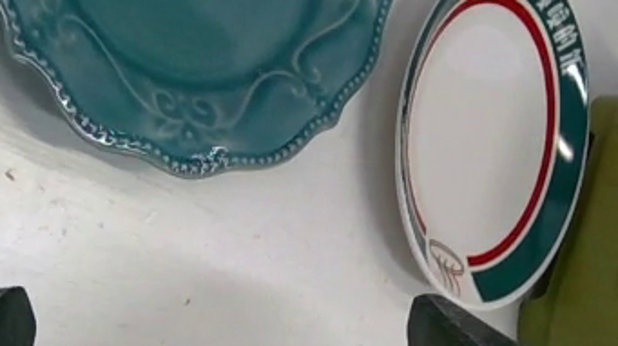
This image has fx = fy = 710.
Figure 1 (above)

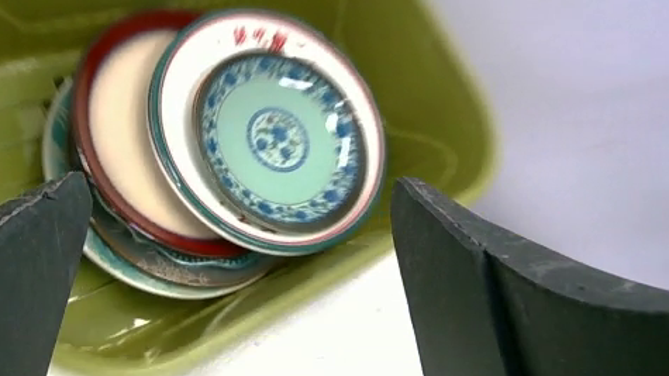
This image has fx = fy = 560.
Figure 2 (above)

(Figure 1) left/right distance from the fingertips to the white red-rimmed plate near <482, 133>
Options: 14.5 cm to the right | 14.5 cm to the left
14.5 cm to the right

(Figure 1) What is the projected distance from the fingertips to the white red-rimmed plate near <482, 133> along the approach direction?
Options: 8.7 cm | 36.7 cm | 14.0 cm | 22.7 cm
22.7 cm

